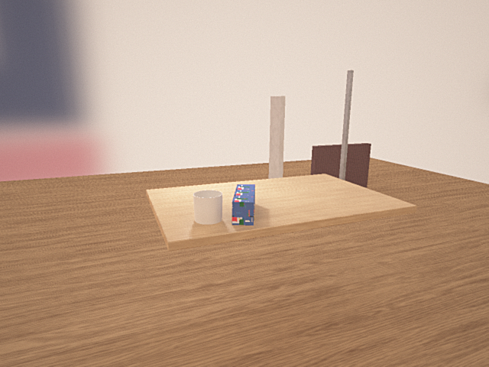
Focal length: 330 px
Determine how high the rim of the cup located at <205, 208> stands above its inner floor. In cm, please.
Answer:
8.4
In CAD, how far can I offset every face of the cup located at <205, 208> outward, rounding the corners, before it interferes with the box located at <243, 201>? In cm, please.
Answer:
3.5
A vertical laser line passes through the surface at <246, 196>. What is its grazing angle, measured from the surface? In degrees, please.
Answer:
90
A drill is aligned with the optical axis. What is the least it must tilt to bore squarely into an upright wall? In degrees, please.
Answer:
14
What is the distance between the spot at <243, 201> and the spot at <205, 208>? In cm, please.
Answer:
12.2
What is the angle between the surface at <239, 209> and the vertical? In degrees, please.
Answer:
0
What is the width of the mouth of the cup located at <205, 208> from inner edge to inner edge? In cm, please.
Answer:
9.5
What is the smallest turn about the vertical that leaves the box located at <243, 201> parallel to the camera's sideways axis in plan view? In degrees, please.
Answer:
87
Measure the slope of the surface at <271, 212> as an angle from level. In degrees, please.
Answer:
0
